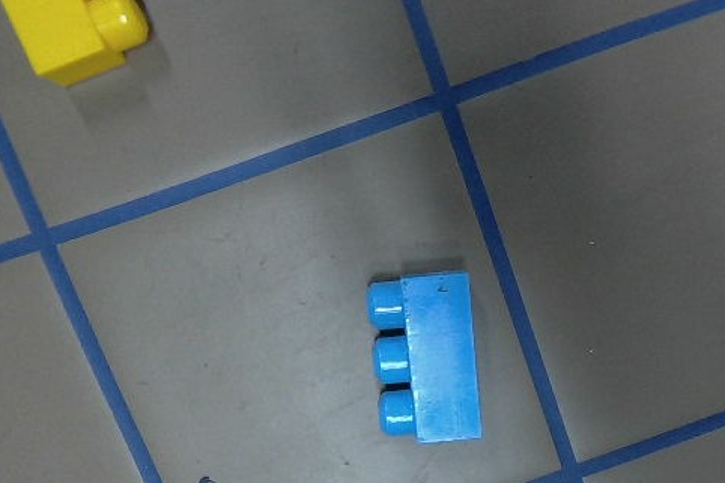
Q: The blue block seen at <430, 358>: how wide?
1. 0.038 metres 2. 0.026 metres 3. 0.056 metres
A: 3.
Q: At what distance from the camera does the blue block seen at <430, 358> appear?
1. 0.778 metres 2. 0.387 metres 3. 0.193 metres 4. 0.096 metres
A: 2.
Q: Guess the length of the blue block seen at <430, 358>.
1. 0.043 metres 2. 0.093 metres 3. 0.205 metres 4. 0.019 metres
A: 2.
